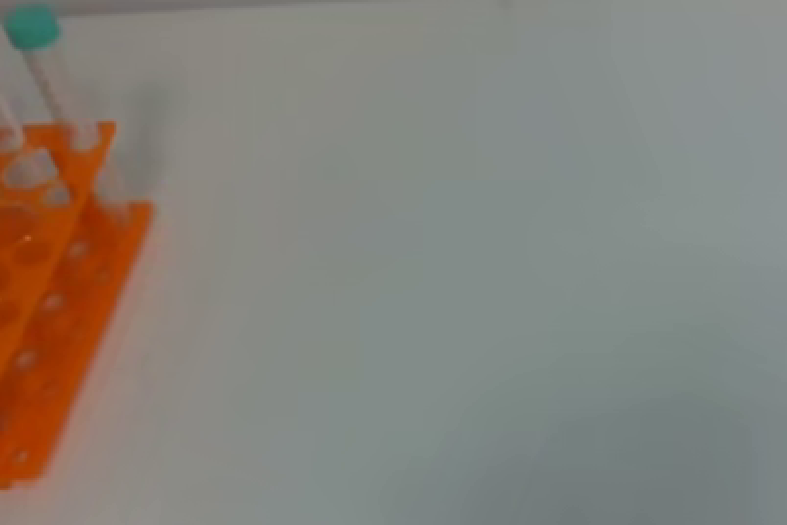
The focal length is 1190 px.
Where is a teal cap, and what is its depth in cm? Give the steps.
Position in the image: (32, 28)
Opposite edges: (9, 38), (54, 15)
Size in the image = sqrt((54 - 9)^2 + (38 - 15)^2) = 51 px
Real size ≈ 2.0 cm
Depth = focal length * real size / size in the image = 1190 * 2.0 / 51 = 46.7 cm
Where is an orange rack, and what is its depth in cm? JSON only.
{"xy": [24, 263], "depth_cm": 49.7}
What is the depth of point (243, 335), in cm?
52.4
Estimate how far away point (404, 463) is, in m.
0.472
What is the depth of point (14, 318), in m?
0.477
